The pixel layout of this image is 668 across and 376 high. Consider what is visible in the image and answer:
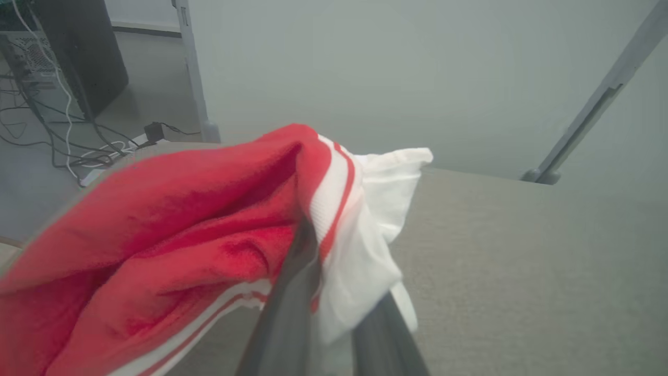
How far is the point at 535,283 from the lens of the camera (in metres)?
0.26

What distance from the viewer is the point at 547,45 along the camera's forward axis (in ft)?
1.76

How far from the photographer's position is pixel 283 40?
1.862ft

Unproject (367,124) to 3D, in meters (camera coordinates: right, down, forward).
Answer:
(0.088, -0.199, 0.689)

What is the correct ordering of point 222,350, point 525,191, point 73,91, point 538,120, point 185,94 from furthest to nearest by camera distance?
point 185,94, point 73,91, point 538,120, point 525,191, point 222,350

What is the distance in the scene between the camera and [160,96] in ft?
4.66

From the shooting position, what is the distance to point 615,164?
720mm

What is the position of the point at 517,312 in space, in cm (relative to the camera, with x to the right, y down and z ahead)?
(17.2, 10.6, 23.5)

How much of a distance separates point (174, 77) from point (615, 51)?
6.726 ft

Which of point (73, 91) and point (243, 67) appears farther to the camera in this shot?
point (73, 91)

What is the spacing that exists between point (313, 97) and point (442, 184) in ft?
1.35

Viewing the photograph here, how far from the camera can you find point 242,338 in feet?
0.64

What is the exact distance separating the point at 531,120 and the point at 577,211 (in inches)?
14.86

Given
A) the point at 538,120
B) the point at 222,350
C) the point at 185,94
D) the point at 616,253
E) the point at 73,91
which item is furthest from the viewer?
the point at 185,94

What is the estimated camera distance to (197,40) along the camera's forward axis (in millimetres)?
576

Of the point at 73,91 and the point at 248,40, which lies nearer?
the point at 248,40

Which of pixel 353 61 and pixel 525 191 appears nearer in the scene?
pixel 525 191

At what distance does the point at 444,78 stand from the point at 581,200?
37.6cm

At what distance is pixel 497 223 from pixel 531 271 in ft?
0.24

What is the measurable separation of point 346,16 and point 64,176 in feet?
3.41

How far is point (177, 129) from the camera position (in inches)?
44.84

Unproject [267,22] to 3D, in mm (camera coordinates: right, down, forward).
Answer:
(-144, -381, 545)

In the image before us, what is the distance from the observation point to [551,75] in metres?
0.58
